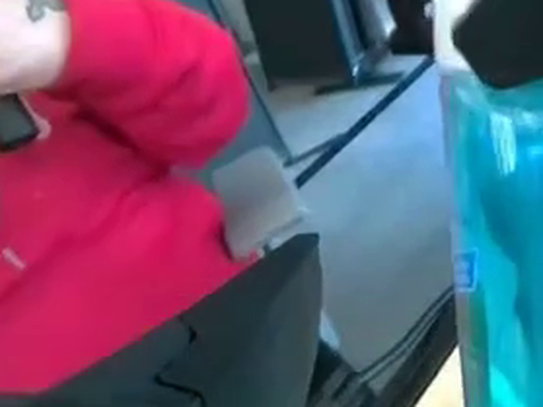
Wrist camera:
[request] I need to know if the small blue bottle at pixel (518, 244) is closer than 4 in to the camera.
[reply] Yes.
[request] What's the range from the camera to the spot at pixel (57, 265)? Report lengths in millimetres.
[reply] About 551 mm.
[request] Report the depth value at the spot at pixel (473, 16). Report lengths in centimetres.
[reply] About 7.1 cm.
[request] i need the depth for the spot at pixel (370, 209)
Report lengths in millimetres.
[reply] About 1867 mm.
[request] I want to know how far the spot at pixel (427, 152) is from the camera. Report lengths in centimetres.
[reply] About 197.6 cm.
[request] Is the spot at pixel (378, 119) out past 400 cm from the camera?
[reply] No.
